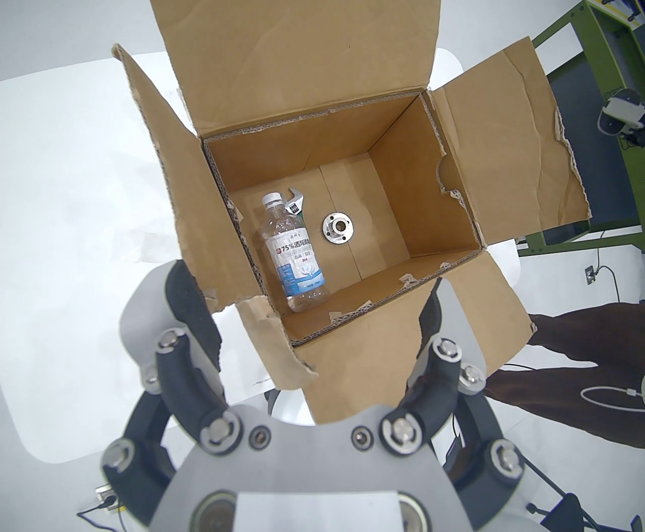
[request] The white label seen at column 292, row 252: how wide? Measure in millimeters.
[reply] 59 mm
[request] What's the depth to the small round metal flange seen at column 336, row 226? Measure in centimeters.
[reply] 42.8 cm
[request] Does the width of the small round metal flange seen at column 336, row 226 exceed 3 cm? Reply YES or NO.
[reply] YES
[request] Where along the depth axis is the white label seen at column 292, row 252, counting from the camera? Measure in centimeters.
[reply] 34.7 cm
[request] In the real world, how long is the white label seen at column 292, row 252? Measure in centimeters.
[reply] 9.0 cm
